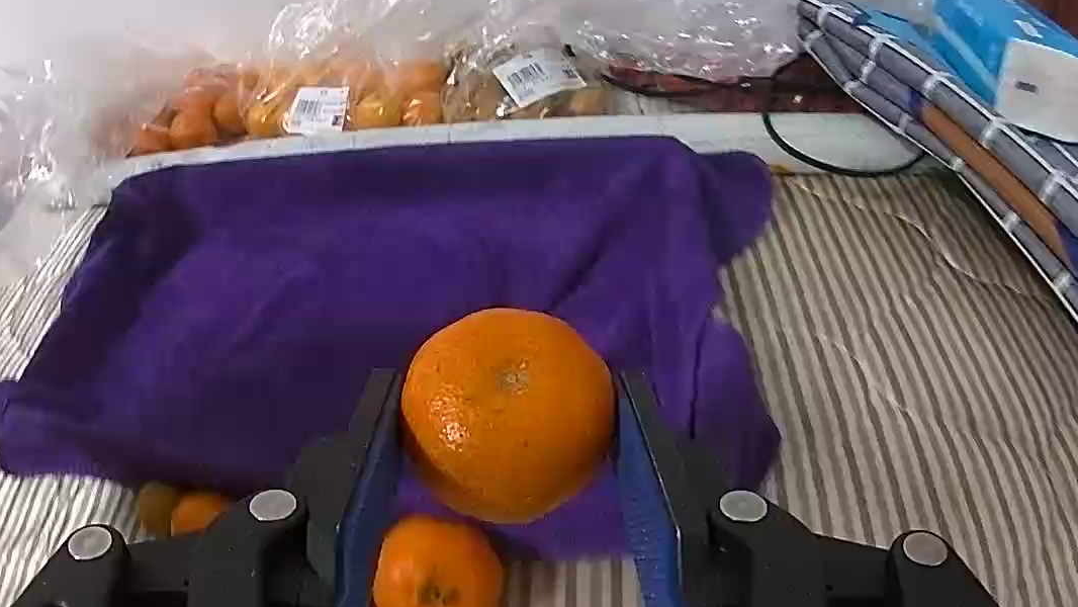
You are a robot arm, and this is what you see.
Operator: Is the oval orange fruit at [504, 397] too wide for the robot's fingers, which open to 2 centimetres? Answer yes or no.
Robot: Yes
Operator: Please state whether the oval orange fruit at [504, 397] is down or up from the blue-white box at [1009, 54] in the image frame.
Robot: Down
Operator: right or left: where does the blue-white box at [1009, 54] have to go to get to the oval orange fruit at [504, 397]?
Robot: Left
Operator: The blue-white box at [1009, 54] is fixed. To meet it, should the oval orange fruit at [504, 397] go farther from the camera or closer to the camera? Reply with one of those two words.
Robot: Farther
